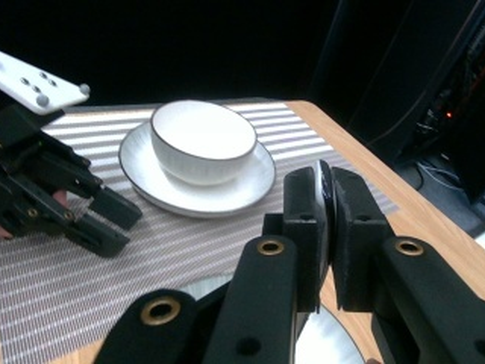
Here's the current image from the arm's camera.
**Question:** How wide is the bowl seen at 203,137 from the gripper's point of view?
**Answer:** 11.0 centimeters

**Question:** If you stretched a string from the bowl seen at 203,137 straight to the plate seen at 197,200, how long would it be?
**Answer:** 8.3 centimeters

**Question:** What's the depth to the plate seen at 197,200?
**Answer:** 36.7 centimeters

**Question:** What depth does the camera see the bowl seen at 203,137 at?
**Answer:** 40.2 centimeters

